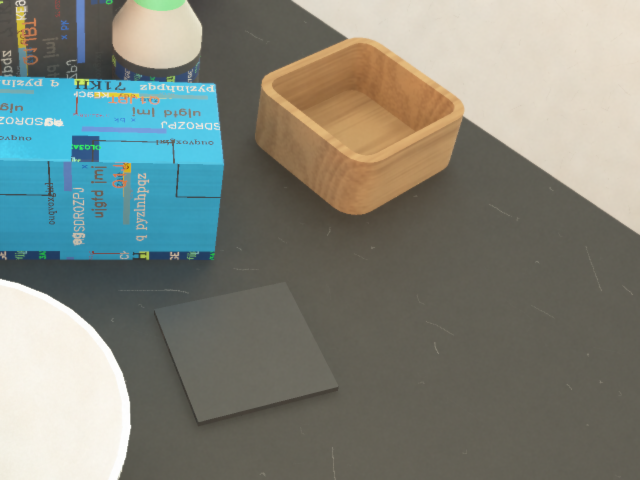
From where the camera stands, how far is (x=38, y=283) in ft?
1.808

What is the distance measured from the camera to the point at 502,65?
0.979 metres

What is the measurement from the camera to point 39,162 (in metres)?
0.515

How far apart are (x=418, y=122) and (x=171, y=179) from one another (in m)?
0.205

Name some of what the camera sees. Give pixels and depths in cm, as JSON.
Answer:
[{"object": "tray", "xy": [362, 118], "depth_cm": 68.6}]

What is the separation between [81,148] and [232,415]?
0.497 ft

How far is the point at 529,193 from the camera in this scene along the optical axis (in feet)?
2.169

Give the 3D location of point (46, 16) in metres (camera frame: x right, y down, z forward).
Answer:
(-0.147, -0.120, 0.568)

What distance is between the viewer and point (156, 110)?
1.815 feet

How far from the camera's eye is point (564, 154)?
38.32 inches

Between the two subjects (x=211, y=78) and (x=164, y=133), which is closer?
(x=164, y=133)

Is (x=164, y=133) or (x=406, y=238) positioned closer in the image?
(x=164, y=133)

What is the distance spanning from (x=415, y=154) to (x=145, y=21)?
174mm

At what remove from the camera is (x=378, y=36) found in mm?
1076

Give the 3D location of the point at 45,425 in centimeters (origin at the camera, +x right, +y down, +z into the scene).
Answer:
(-12.4, 8.4, 47.6)

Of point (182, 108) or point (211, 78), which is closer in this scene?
point (182, 108)

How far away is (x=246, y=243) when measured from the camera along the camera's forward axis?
1.948 ft

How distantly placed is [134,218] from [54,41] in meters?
0.114
